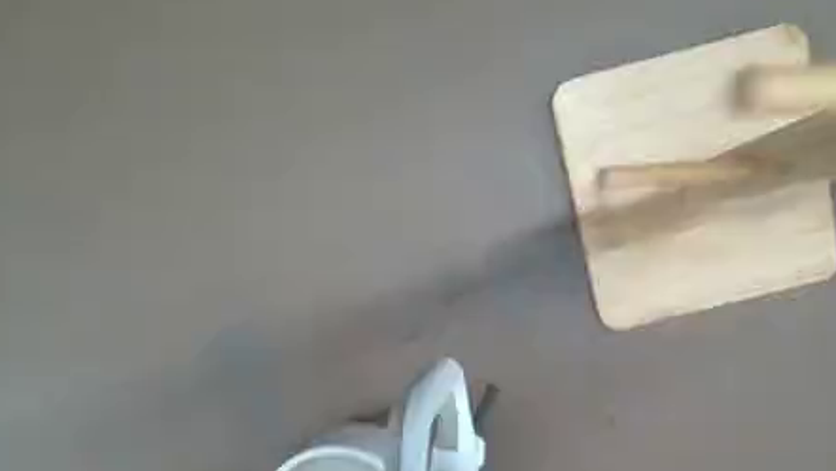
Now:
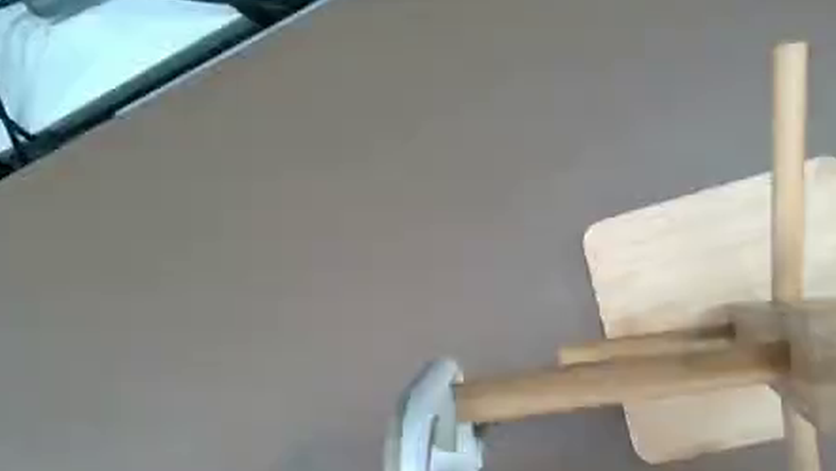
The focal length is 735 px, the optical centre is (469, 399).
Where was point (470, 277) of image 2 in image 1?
[429, 138]
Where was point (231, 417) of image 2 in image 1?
[147, 300]
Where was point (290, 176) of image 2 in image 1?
[216, 17]
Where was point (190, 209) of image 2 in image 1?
[85, 50]
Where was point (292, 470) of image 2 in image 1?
[225, 357]
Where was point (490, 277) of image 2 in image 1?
[452, 138]
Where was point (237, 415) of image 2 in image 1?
[155, 298]
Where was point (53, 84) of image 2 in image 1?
out of view
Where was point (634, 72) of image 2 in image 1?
out of view
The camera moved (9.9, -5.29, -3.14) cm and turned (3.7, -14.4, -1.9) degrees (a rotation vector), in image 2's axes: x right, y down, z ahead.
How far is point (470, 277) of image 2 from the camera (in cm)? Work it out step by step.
Match in image 1: (429, 138)
Lens distortion: small
With the camera's turn undone = (429, 138) rotated by (-3.7, 14.4, 1.9) degrees = (623, 188)
Parallax in x = 623 − 470 = 153 px
Pixels from centre = 623 − 469 = 154 px
Depth = (focal length × move right − pixels from centre × move ahead) ÷ parallax = (735 × 9.9 − 154 × (-3.14)) ÷ 153 = (7276.5 − (-483.56)) ÷ 153 = 7760.06 ÷ 153 = 50.7 cm
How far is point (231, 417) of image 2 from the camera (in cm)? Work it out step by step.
Match in image 1: (147, 300)
Lens distortion: small
With the camera's turn undone = (147, 300) rotated by (-3.7, 14.4, 1.9) degrees = (353, 347)
Parallax in x = 353 − 231 = 122 px
Pixels from centre = 353 − 469 = -116 px
Depth = (focal length × move right − pixels from centre × move ahead) ÷ parallax = (735 × 9.9 − (-116) × (-3.14)) ÷ 122 = (7276.5 − 364.24) ÷ 122 = 6912.26 ÷ 122 = 56.7 cm
